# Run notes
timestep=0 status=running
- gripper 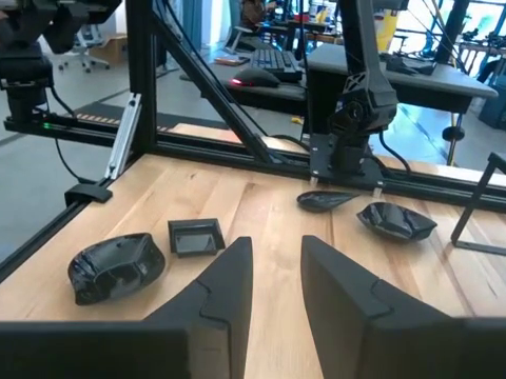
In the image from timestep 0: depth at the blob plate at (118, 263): 33.8 centimeters.
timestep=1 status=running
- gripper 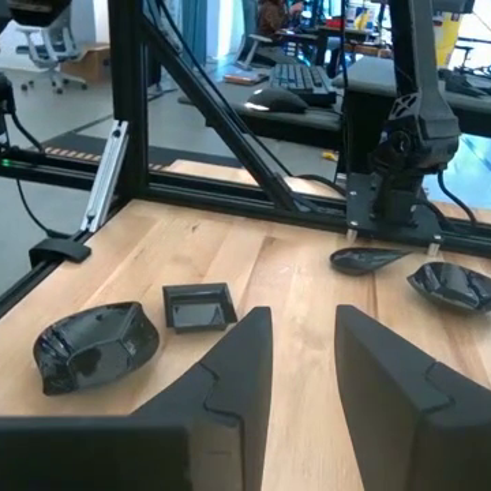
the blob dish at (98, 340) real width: 8.8 centimeters.
